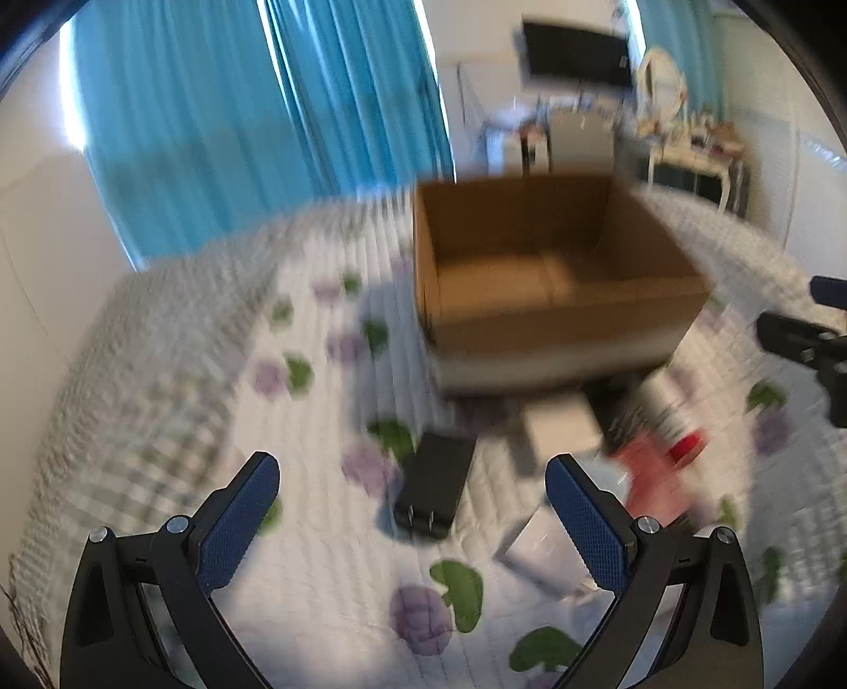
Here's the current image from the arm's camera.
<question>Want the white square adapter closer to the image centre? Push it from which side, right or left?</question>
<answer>right</answer>
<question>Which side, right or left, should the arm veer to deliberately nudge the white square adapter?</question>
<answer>right</answer>
